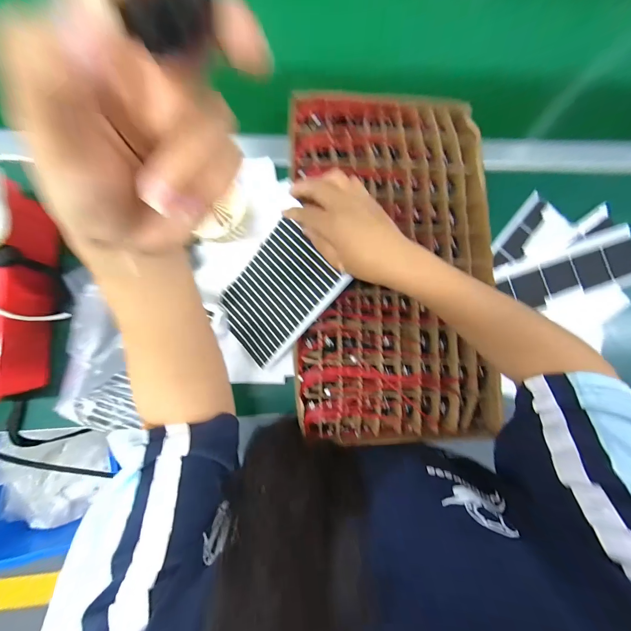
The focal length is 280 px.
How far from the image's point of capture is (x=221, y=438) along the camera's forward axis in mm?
243

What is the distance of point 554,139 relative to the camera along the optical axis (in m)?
1.02

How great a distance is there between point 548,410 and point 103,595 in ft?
1.11

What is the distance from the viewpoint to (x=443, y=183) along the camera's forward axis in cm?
36.4

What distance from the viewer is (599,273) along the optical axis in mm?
419

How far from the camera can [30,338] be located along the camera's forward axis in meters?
0.31

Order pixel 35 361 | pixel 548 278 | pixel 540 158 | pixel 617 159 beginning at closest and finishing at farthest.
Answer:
pixel 35 361 < pixel 548 278 < pixel 617 159 < pixel 540 158

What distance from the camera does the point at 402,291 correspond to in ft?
0.85

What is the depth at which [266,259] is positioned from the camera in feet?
1.15

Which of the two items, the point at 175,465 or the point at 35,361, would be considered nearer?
the point at 175,465

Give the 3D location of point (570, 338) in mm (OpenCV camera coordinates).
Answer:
(240, 21, 259)

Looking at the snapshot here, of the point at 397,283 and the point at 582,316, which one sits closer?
the point at 397,283

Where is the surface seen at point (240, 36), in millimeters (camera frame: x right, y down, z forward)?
(-22, -80, 79)

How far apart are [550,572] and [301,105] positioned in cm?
49.8

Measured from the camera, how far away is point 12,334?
0.935ft

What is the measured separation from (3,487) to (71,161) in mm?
1197

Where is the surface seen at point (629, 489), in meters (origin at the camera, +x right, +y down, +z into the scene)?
(0.207, 0.115, 0.182)

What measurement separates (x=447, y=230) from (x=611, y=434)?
0.25 meters

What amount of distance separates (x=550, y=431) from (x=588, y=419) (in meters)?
0.03

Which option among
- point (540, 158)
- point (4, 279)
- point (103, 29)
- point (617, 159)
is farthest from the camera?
point (540, 158)

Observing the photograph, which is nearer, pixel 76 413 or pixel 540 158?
pixel 76 413

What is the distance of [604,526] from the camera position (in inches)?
6.97

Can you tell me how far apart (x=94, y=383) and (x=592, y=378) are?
1.650ft
